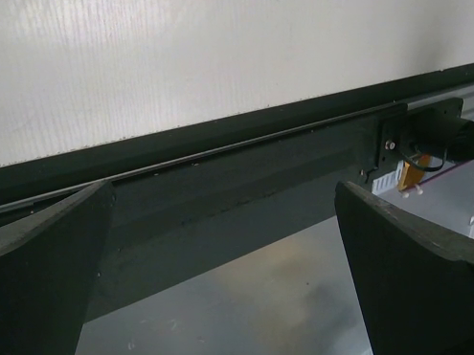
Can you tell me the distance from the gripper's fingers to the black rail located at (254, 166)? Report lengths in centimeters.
25.0
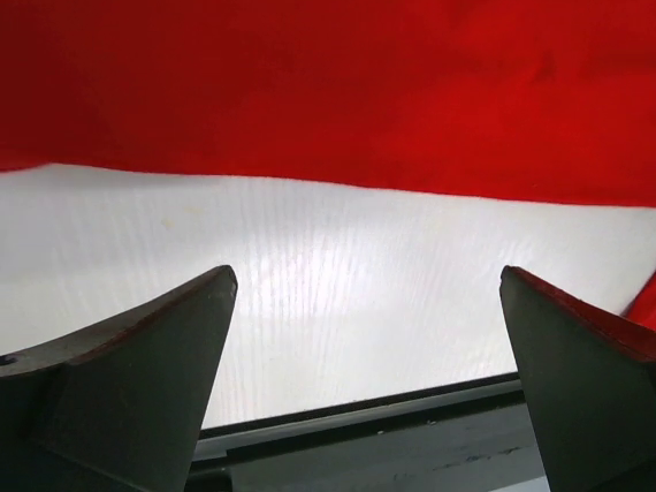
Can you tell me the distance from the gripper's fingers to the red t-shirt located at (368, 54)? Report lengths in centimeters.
7.9
